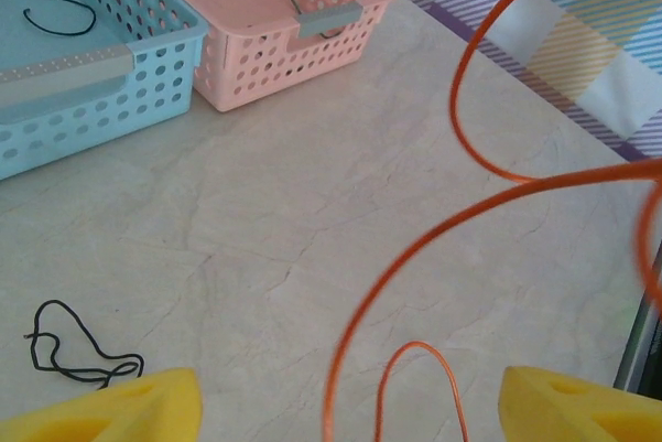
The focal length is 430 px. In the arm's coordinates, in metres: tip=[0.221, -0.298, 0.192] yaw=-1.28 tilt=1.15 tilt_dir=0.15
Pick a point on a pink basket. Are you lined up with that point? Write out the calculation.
Pink basket: pixel (256, 54)
Spot straight below the gripper: below the image
Error right in the image ~ -0.042 m
Error up in the image ~ 0.285 m
Image right, in the arm's axes = (cos(yaw), sin(yaw)) = (cos(-1.28), sin(-1.28)) = (0.287, -0.958)
Image up, in the arm's axes = (-sin(yaw), cos(yaw)) = (0.958, 0.287)
Move = error right * image right + error up * image up = -0.042 * (0.287, -0.958) + 0.285 * (0.958, 0.287) = (0.261, 0.122) m
Goal = tip + move = (0.221, -0.298) + (0.261, 0.122) = (0.482, -0.176) m
Length of the move = sqrt(0.261**2 + 0.122**2) = 0.288 m
Lined up (within 0.02 m)? 0.288 >= 0.02, so no
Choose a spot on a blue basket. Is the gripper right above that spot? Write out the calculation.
Blue basket: pixel (74, 93)
Spot straight below the gripper: below the image
Error right in the image ~ -0.141 m
Error up in the image ~ 0.197 m
Image right, in the arm's axes = (cos(yaw), sin(yaw)) = (cos(-1.28), sin(-1.28)) = (0.287, -0.958)
Image up, in the arm's axes = (-sin(yaw), cos(yaw)) = (0.958, 0.287)
Move = error right * image right + error up * image up = -0.141 * (0.287, -0.958) + 0.197 * (0.958, 0.287) = (0.148, 0.192) m
Goal = tip + move = (0.221, -0.298) + (0.148, 0.192) = (0.369, -0.106) m
Length of the move = sqrt(0.148**2 + 0.192**2) = 0.242 m
Lined up (within 0.02 m)? 0.242 >= 0.02, so no
